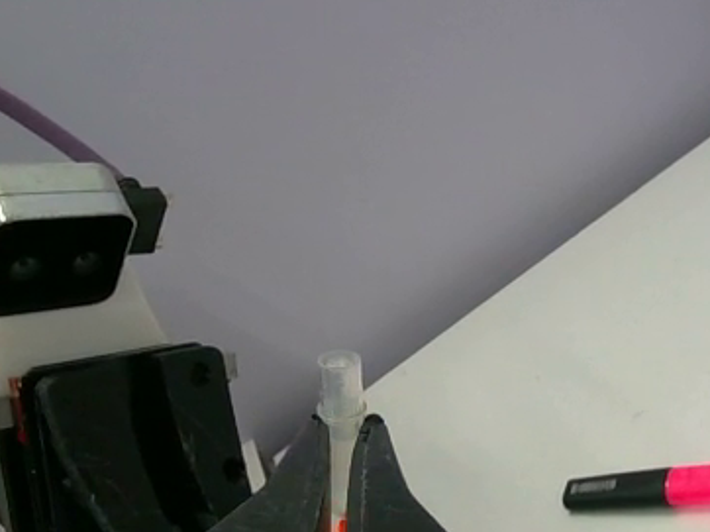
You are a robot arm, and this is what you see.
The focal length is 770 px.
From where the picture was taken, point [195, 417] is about 23 cm away.
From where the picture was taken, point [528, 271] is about 83 cm away.
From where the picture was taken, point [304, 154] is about 78 cm away.
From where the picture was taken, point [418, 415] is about 71 cm away.
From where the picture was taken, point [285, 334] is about 82 cm away.
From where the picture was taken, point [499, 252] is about 86 cm away.
